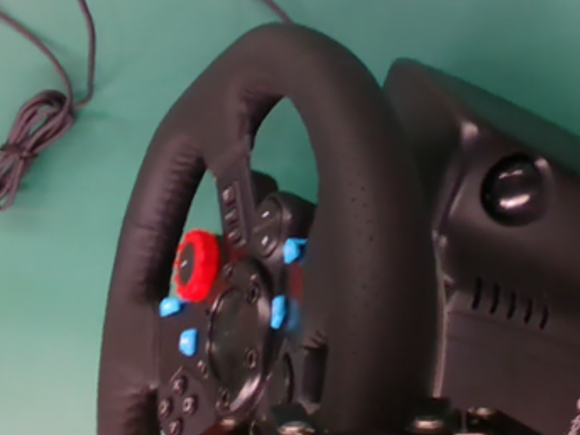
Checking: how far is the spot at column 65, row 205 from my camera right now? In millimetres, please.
Depth: 563mm.
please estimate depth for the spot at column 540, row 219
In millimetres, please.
Roughly 317mm.
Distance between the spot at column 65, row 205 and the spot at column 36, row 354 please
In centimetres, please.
Approximately 12.1cm.
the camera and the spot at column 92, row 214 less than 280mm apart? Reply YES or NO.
NO
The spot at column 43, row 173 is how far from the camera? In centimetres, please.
Its depth is about 56.4cm.
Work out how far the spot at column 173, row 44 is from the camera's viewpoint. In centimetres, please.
Looks like 50.9cm.
